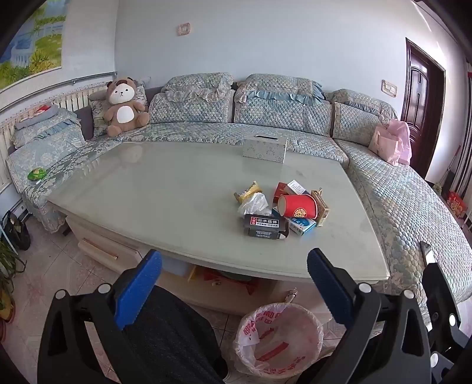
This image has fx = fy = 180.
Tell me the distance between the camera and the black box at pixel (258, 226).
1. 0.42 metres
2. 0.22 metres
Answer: 1. 0.42 metres
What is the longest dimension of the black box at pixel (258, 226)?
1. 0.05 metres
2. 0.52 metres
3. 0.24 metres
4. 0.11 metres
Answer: 4. 0.11 metres
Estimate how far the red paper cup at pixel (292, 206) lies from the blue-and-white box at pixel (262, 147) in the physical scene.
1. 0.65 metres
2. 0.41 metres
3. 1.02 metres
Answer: 2. 0.41 metres
